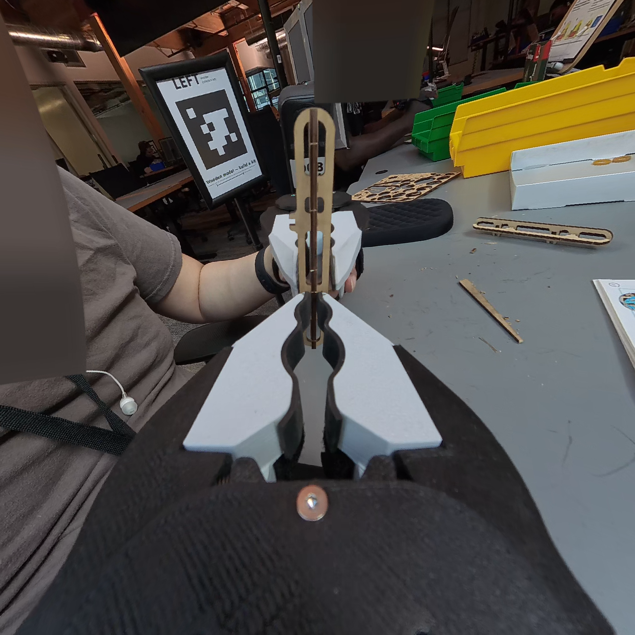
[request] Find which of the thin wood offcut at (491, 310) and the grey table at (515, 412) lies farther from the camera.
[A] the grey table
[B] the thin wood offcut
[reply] B
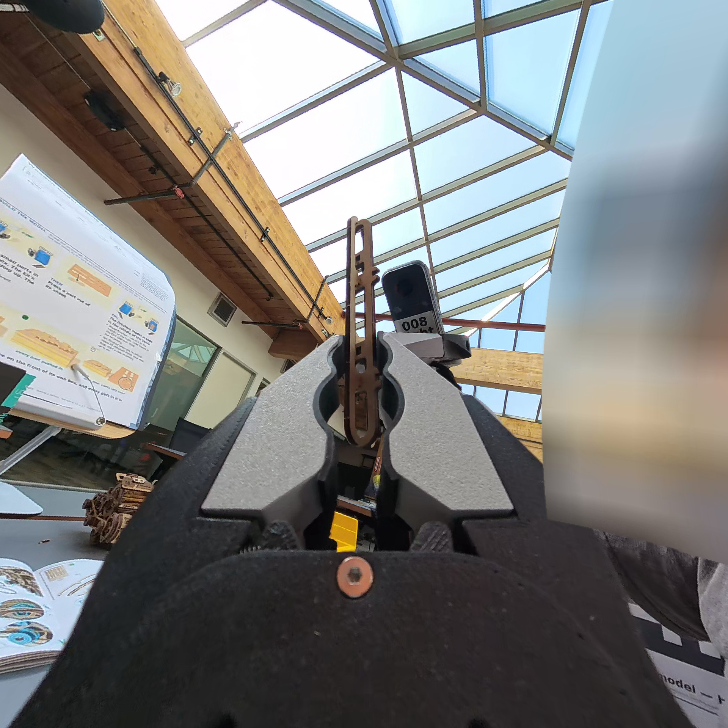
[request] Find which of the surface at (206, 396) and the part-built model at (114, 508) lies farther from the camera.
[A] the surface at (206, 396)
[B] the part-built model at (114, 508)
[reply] A
